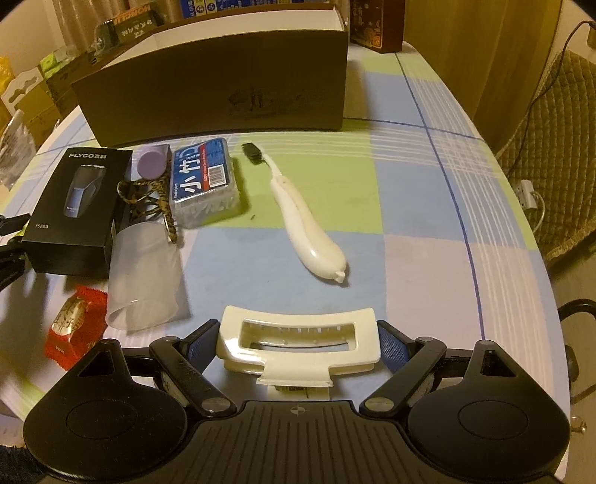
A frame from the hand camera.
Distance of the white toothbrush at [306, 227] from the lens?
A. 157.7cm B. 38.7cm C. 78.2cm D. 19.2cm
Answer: D
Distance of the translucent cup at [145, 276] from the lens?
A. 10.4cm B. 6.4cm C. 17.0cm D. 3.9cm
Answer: C
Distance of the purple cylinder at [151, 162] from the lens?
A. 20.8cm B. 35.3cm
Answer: A
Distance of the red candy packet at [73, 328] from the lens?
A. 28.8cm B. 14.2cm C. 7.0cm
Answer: B
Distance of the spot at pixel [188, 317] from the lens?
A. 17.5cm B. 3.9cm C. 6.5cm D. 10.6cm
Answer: A
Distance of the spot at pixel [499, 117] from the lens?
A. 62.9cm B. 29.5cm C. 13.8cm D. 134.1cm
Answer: A
